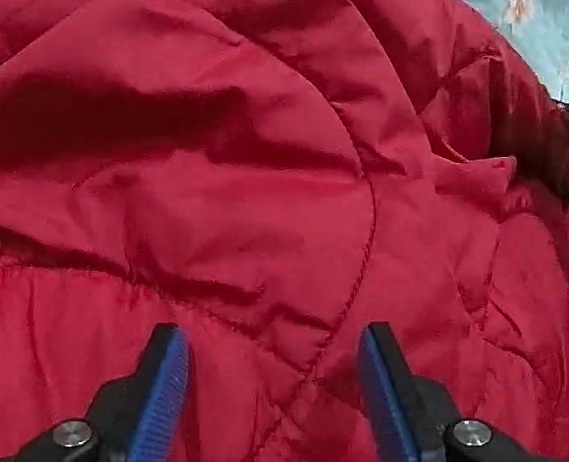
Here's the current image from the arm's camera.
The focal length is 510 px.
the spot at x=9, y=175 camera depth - 13.8 centimetres
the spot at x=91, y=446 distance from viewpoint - 7.4 centimetres
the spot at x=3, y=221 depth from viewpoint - 13.2 centimetres
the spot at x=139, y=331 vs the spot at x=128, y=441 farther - the spot at x=139, y=331
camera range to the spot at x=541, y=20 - 46.1 centimetres
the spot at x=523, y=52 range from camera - 46.2 centimetres
